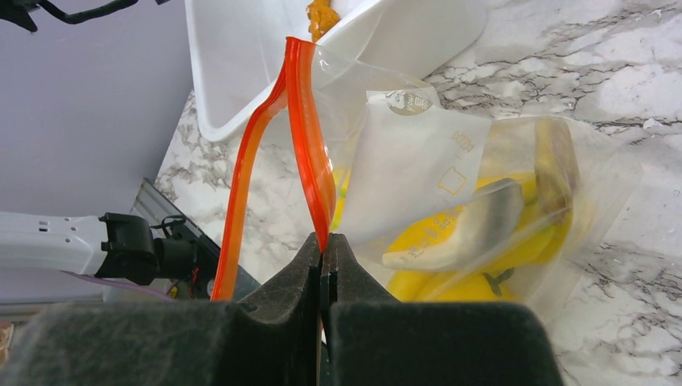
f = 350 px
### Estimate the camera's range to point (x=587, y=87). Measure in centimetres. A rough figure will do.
Roughly 29 cm.

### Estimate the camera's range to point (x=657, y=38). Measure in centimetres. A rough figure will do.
Roughly 27 cm.

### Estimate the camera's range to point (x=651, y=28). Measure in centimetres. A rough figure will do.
Roughly 27 cm.

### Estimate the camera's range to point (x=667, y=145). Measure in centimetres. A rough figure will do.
Roughly 25 cm.

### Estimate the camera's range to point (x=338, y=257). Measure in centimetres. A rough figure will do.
Roughly 11 cm.

